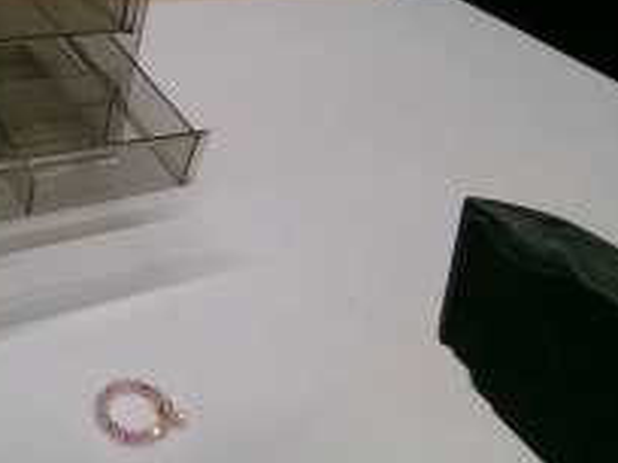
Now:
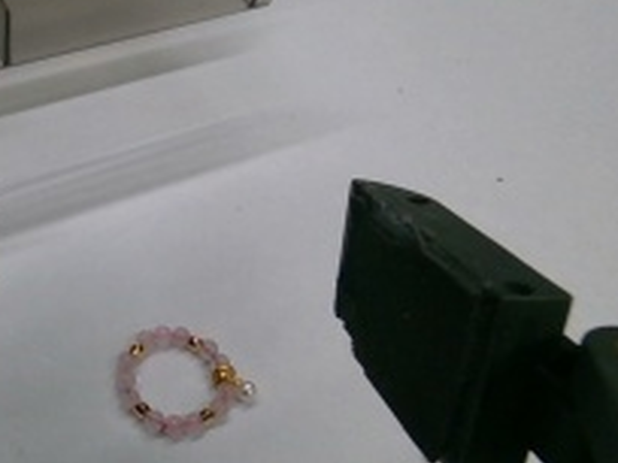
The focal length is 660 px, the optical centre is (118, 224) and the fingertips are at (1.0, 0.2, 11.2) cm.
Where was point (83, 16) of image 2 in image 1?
[75, 186]
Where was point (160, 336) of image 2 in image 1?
[124, 384]
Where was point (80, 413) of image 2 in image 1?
[71, 427]
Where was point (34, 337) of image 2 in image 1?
[43, 383]
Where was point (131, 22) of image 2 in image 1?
[105, 191]
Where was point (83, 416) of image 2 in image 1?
[73, 429]
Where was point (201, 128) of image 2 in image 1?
[150, 262]
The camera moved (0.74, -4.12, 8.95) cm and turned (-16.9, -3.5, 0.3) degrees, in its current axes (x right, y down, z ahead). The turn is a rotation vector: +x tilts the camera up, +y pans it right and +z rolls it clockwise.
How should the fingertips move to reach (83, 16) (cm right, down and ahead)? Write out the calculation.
Same point in image 1: (75, 186)
Lens distortion: small
With the camera's turn undone = (75, 186) rotated by (16.9, 3.5, -0.3) degrees = (113, -18)
Shift in y = -18 − 16 = -34 px
Pixels from centre = -18 − 224 = -242 px
Depth = (focal length × move down − pixels from centre × move ahead) / shift = (660 × (-4.12) − (-242) × 8.95) / (-34) = (-2719.2 − (-2165.9)) / (-34) = -553.3 / (-34) = 16.3 cm
Right of the camera = (x − centre x) × depth / focal length = (83 − 118) × 16.3 / 660 = -0.9 cm
Down from the camera = (y − centre y) × depth / focal length = (16 − 224) × 16.3 / 660 = -5.1 cm
From the fingertips = (right, down, depth) − fingertips = (-0.9, -5.1, 16.3) − (1.0, 0.2, 11.2) = (-1.9, -5.3, 5.1) cm
Between the fingers? no
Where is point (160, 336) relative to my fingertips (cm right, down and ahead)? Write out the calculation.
Same point in image 1: (124, 384)
Lens distortion: small
With the camera's turn undone = (124, 384) rotated by (16.9, 3.5, -0.3) degrees = (164, 186)
Shift in y = 186 − 336 = -150 px
Pixels from centre = 186 − 224 = -38 px
Depth = (focal length × move down − pixels from centre × move ahead) / shift = (660 × (-4.12) − (-38) × 8.95) / (-150) = (-2719.2 − (-340.1)) / (-150) = -2379.1 / (-150) = 15.9 cm
Right of the camera = (x − centre x) × depth / focal length = (160 − 118) × 15.9 / 660 = 1.0 cm
Down from the camera = (y − centre y) × depth / focal length = (336 − 224) × 15.9 / 660 = 2.7 cm
From the fingertips = (right, down, depth) − fingertips = (1.0, 2.7, 15.9) − (1.0, 0.2, 11.2) = (0.0, 2.5, 4.7) cm
Between the fingers? no
